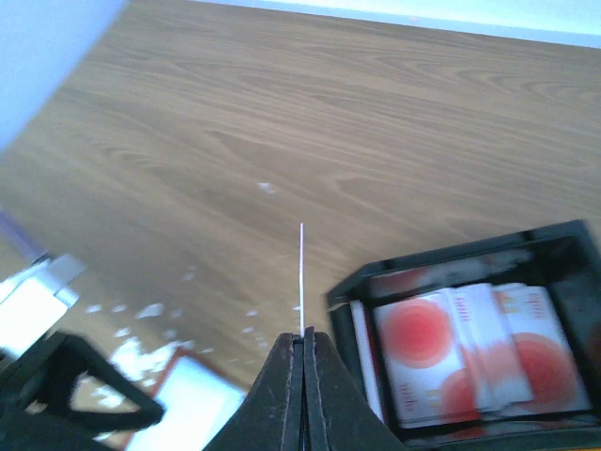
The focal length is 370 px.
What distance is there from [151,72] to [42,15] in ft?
0.75

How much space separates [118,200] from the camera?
45.3 centimetres

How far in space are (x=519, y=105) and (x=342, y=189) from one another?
0.19m

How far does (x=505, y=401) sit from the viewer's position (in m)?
0.25

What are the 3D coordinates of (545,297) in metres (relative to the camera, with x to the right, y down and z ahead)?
(0.182, 0.053, 0.273)

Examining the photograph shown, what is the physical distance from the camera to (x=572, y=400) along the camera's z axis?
0.24 metres

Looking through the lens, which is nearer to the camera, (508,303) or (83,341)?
(83,341)

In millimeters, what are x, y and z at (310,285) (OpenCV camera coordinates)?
(8, 54, 340)

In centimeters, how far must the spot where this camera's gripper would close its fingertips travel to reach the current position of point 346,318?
17.8

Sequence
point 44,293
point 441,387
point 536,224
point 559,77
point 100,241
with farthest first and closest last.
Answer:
point 100,241
point 559,77
point 536,224
point 441,387
point 44,293

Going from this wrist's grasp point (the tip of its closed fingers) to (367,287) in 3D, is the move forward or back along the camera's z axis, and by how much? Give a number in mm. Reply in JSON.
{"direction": "forward", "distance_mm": 171}

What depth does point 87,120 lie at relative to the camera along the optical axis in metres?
0.54

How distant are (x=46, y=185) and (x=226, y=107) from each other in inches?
10.93

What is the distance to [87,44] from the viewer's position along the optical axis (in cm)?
62.8

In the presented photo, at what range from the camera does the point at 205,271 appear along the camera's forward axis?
37.7 centimetres

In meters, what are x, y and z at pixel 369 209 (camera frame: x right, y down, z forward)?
(0.065, -0.017, 0.355)

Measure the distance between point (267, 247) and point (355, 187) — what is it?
4.21 inches

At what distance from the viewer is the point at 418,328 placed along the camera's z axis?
289mm

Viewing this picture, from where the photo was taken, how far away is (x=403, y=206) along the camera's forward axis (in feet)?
1.14

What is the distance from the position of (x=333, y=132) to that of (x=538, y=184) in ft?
0.67

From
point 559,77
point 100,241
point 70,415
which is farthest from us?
point 100,241

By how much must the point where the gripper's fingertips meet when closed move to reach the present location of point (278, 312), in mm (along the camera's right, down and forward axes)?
(-22, 45, 242)

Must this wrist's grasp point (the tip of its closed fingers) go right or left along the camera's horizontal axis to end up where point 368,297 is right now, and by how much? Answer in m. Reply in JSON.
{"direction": "right", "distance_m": 0.051}

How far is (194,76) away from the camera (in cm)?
51.0

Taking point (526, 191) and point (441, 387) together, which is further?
point (526, 191)

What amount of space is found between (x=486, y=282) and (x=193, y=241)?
28.6 cm

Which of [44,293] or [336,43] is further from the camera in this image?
[336,43]
